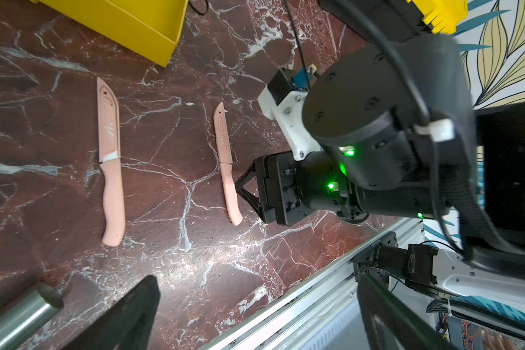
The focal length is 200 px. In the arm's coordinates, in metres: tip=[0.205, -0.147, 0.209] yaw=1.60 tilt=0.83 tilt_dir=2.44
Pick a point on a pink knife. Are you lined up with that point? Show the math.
Pink knife: at (109, 137)
Spot straight below the gripper: (165, 226)
Gap right in the picture ≈ -0.062 m
Gap up in the picture ≈ 0.097 m
Picture right, in the arm's axes = (cos(yaw), sin(yaw)) = (cos(1.60), sin(1.60)) = (-0.029, 1.000)
Picture up, in the arm's axes = (-sin(yaw), cos(yaw)) = (-1.000, -0.029)
Move = gap right × picture right + gap up × picture up = -0.062 × (-0.029, 1.000) + 0.097 × (-1.000, -0.029) = (-0.095, -0.065) m
New position = tip + move = (0.205, -0.147) + (-0.095, -0.065) = (0.110, -0.212) m
Length of the move = √((-0.095)² + (-0.065)²) = 0.115 m
Lined up (within 0.02 m)? 0.115 ≥ 0.02, so no
